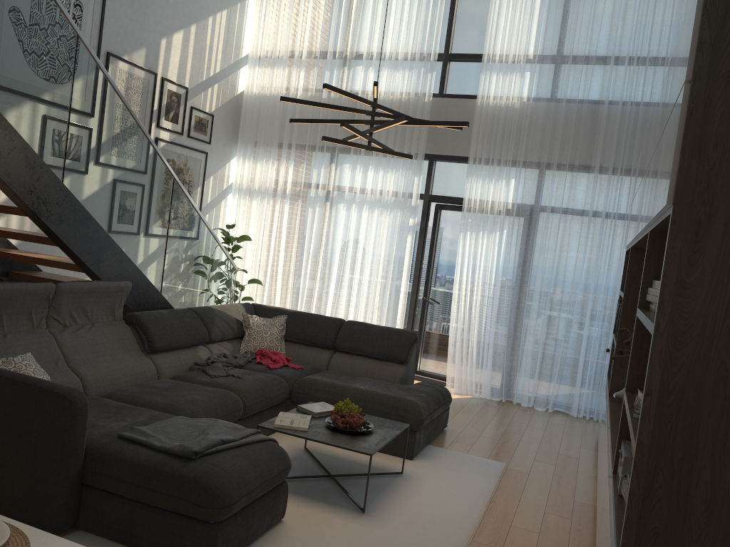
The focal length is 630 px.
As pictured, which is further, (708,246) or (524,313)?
(524,313)

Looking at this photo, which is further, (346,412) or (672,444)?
(346,412)

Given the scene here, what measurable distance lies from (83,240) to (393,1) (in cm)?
448

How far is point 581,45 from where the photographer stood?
618cm

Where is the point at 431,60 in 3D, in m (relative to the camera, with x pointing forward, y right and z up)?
(6.70, 0.71, 2.26)

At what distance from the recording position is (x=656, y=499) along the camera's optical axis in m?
1.98

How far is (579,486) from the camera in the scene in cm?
428

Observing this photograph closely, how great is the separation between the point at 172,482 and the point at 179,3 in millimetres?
5258

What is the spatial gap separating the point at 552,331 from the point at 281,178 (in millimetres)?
3438

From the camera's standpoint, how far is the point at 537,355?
20.8 feet

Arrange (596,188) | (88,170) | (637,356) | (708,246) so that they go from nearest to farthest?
(708,246) → (637,356) → (88,170) → (596,188)

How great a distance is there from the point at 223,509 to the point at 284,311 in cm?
310

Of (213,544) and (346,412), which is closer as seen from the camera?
(213,544)

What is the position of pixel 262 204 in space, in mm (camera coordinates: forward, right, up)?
(7383, -1195, 812)

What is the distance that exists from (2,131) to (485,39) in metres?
4.78

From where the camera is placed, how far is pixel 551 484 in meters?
4.24

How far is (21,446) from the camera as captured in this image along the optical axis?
109 inches

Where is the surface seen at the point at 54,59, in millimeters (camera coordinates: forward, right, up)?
(3706, -1820, 1256)

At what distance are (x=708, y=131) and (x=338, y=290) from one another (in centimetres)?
539

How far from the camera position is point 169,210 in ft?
15.9

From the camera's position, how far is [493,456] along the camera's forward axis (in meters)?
4.69

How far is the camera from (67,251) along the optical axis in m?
4.01

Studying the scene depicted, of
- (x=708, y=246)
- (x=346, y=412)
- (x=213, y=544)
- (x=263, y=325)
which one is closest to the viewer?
(x=708, y=246)
